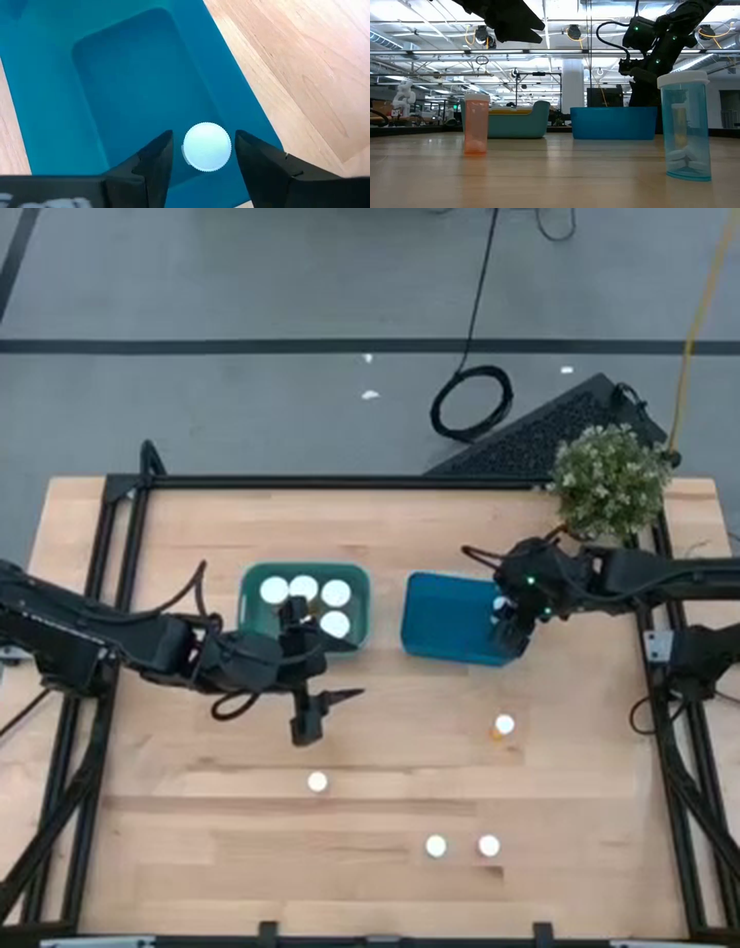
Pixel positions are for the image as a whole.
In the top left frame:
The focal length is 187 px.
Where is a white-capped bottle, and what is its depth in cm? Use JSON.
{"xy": [207, 146], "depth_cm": 9.9}
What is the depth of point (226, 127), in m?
0.160
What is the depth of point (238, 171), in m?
0.152
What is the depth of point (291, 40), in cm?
17.7
